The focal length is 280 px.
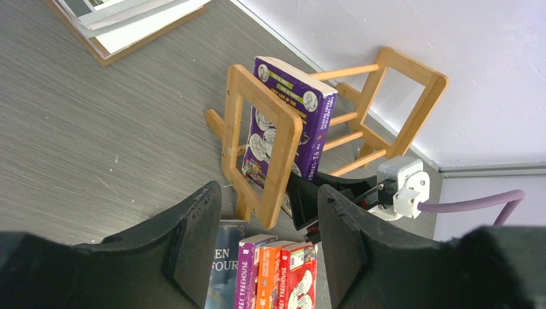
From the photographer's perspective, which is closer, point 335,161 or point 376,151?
point 376,151

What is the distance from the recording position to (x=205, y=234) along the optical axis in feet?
0.377

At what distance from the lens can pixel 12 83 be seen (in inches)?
14.21

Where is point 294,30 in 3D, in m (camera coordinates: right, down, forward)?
(0.047, -0.269, 0.593)

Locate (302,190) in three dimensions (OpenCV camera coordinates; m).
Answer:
(0.037, 0.043, 0.349)

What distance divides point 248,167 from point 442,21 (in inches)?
16.06

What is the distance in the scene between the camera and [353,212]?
0.101m

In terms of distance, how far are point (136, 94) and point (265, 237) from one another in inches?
12.52

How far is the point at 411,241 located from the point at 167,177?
0.434 m

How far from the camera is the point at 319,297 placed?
590 millimetres

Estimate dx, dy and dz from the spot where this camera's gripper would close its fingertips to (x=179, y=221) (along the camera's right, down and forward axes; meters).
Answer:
(-0.028, 0.004, -0.058)

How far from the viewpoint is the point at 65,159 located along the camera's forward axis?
15.05 inches

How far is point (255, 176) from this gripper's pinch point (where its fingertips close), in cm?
30.0

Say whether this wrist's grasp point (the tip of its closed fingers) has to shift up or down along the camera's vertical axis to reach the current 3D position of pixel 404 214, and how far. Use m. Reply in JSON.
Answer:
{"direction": "down", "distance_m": 0.035}

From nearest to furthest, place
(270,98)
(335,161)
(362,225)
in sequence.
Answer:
(362,225) < (270,98) < (335,161)

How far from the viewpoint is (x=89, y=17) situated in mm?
347

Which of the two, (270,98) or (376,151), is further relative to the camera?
(376,151)

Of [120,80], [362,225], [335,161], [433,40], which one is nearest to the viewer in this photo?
[362,225]

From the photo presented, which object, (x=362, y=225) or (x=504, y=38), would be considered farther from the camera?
(x=504, y=38)

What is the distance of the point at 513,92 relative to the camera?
21.46 inches

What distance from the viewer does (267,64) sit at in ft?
1.149

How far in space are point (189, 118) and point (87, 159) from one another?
165mm

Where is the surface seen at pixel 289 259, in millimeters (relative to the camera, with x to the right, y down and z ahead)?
(28, 171, 459)

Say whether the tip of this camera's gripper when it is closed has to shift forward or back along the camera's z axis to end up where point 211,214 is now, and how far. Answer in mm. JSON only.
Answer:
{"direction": "back", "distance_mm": 24}

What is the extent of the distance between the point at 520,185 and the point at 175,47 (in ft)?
3.033

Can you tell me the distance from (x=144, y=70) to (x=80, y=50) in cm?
8.9

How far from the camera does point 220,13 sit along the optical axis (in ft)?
1.744
